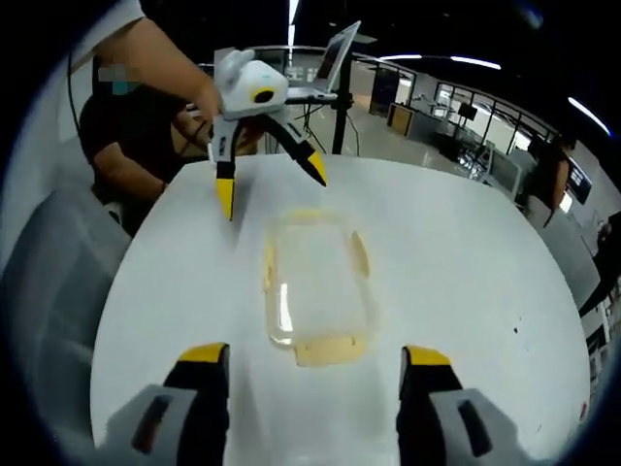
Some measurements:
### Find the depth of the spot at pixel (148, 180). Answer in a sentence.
In this image, the depth of the spot at pixel (148, 180) is roughly 47.0 cm.

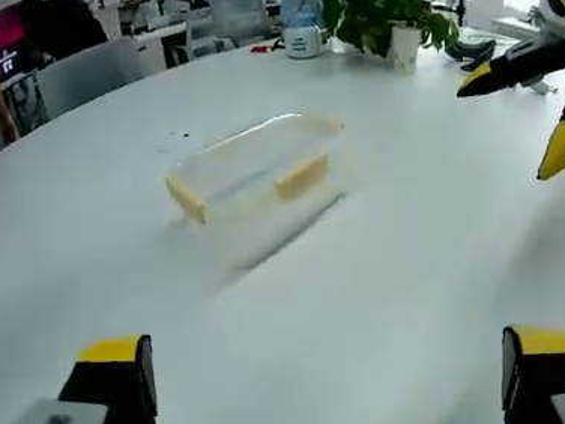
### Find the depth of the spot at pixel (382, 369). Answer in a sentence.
In this image, the depth of the spot at pixel (382, 369) is roughly 19.9 cm.

